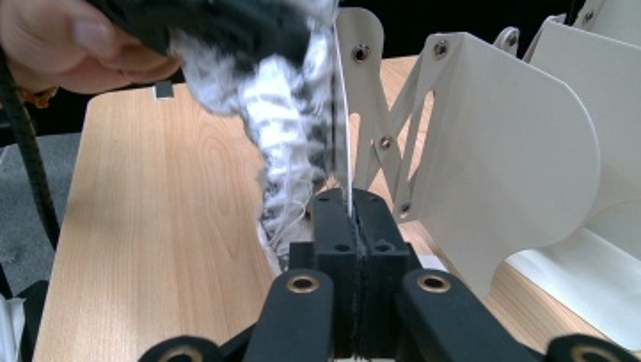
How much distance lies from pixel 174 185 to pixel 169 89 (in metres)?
0.20

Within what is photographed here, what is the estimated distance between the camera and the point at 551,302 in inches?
10.17

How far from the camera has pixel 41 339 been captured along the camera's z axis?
8.85 inches

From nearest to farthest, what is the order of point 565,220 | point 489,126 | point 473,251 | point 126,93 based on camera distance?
point 565,220 → point 489,126 → point 473,251 → point 126,93

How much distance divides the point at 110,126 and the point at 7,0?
0.26 meters

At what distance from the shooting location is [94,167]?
0.36 meters

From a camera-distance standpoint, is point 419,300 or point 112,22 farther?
point 112,22

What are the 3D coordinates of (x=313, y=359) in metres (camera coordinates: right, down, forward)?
(-0.001, 0.024, 0.052)

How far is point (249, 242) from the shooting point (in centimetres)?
29.3

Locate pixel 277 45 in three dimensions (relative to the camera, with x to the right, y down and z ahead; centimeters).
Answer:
(-1.6, -5.1, 14.8)

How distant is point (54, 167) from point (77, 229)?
1297 millimetres

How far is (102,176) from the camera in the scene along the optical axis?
350 millimetres

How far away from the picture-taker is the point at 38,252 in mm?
1075

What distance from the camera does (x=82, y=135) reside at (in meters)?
0.40

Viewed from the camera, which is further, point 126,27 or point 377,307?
point 126,27

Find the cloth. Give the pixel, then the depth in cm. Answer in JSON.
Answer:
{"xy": [284, 114], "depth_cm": 14.0}

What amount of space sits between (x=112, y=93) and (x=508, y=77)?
458 mm

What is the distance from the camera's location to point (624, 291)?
0.26 metres
